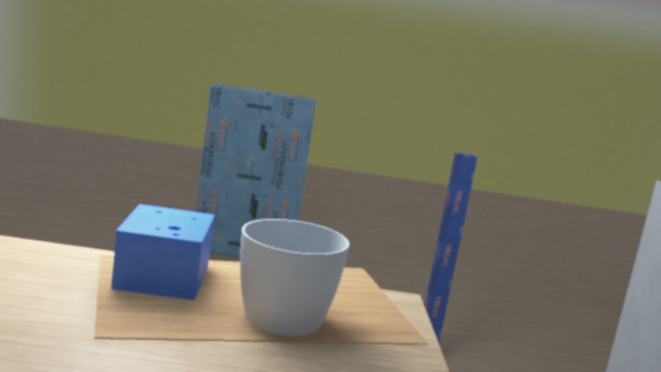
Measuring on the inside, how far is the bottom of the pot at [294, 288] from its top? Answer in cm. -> 10.7
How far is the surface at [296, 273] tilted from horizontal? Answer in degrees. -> 86
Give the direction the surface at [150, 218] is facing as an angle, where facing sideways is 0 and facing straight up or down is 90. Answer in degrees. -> 90
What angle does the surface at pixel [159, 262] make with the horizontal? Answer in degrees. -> 90
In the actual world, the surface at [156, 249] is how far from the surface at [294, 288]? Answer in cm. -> 19.3
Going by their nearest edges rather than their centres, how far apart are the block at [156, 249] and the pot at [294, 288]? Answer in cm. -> 5.1
